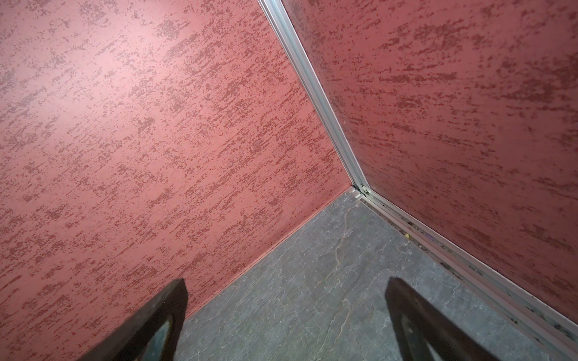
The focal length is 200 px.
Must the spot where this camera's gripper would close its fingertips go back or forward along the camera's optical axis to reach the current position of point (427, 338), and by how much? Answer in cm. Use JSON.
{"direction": "back", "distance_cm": 2.6}

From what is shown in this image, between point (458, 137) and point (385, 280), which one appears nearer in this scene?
point (458, 137)

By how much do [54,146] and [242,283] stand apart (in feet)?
1.736

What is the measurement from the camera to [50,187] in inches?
17.14

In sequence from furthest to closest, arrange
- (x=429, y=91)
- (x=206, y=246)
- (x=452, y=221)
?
(x=206, y=246), (x=452, y=221), (x=429, y=91)

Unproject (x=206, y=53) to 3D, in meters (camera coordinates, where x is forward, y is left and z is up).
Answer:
(0.440, 0.172, 0.251)

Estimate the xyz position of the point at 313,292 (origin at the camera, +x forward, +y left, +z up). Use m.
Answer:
(0.458, -0.064, -0.245)

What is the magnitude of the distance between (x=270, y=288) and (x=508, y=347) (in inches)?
16.99

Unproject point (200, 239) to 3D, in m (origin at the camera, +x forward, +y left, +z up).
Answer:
(0.576, 0.243, -0.166)

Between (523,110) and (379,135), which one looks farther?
(379,135)

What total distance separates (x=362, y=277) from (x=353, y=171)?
0.297 meters

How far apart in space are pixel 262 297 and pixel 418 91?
0.530 m

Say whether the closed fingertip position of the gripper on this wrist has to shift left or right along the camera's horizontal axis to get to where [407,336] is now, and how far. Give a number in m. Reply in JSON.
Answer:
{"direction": "right", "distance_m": 0.049}

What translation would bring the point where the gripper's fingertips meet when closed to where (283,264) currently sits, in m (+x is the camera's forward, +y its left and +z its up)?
(0.469, 0.008, -0.178)

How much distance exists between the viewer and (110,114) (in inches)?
16.67

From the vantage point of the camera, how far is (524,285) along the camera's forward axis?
31.0cm

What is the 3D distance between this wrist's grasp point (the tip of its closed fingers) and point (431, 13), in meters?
0.267

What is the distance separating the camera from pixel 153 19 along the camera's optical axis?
0.396 m

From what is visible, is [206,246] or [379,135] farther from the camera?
[206,246]

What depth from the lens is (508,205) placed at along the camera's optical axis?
252 mm

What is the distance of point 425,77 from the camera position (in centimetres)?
24.5

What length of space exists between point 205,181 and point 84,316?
0.494m

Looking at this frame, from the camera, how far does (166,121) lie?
458 mm

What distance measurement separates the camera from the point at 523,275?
0.990 feet

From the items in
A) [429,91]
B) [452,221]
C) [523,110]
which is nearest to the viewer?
[523,110]

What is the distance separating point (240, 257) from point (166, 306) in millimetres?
591

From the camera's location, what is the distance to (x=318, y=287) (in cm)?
46.1
